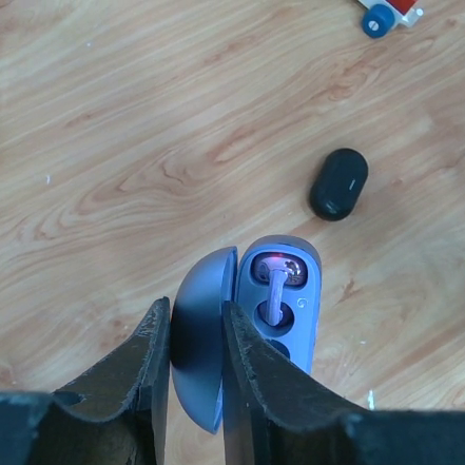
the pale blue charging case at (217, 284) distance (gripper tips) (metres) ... 0.019
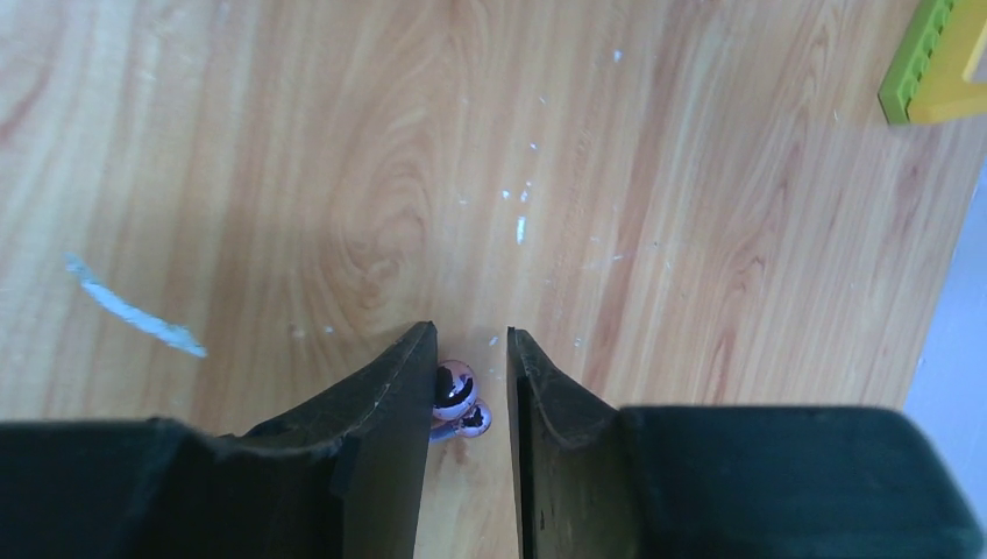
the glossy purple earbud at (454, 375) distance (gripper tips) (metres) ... 0.014
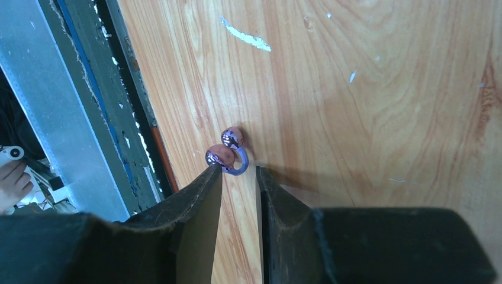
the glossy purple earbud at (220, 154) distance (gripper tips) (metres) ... 0.015
